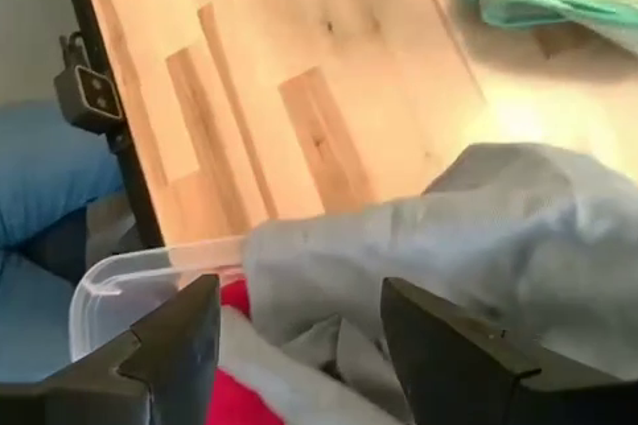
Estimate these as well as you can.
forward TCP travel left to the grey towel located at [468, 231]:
0.050 m
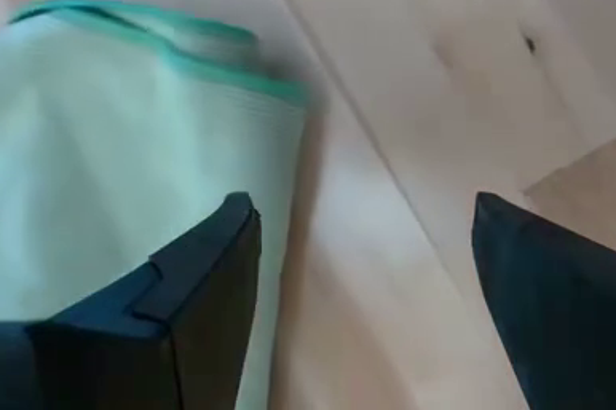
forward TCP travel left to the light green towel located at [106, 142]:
0.106 m
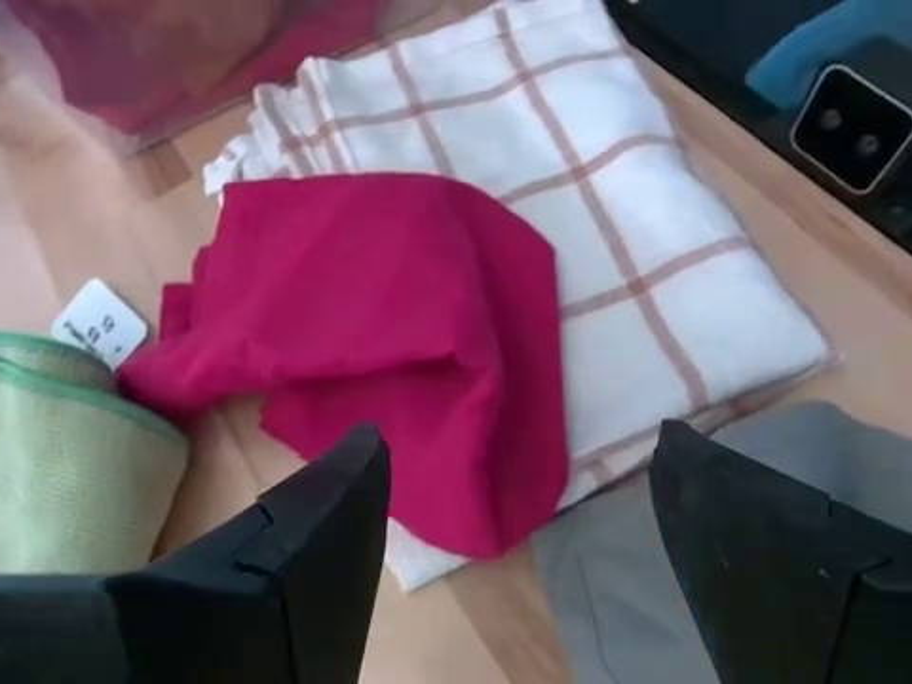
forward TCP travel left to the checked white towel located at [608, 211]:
0.178 m
